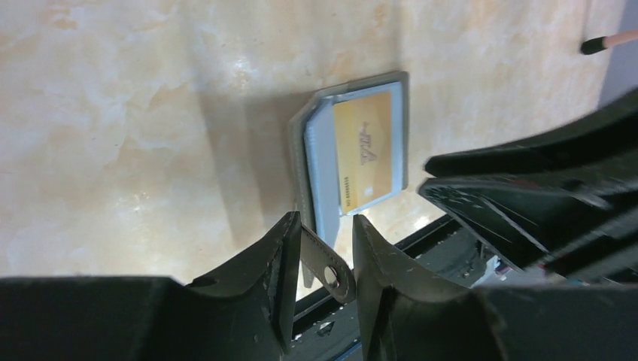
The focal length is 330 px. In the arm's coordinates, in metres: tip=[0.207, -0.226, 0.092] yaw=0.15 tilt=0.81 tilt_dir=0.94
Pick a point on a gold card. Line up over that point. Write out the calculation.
Gold card: pixel (364, 113)
Going straight down, the gripper lands at: (251, 178)
Error right in the picture ≈ 0.085 m
Error up in the picture ≈ 0.037 m
Picture right, in the arm's axes = (cos(yaw), sin(yaw)) = (cos(0.15), sin(0.15)) = (0.989, 0.149)
Picture up, in the arm's axes = (-sin(yaw), cos(yaw)) = (-0.149, 0.989)
Move = error right × picture right + error up × picture up = 0.085 × (0.989, 0.149) + 0.037 × (-0.149, 0.989) = (0.079, 0.049) m
New position = tip + move = (0.207, -0.226) + (0.079, 0.049) = (0.286, -0.177) m
Length of the move = √(0.079² + 0.049²) = 0.093 m
Lined up already (within 0.02 m)? 0.093 ≥ 0.02, so no
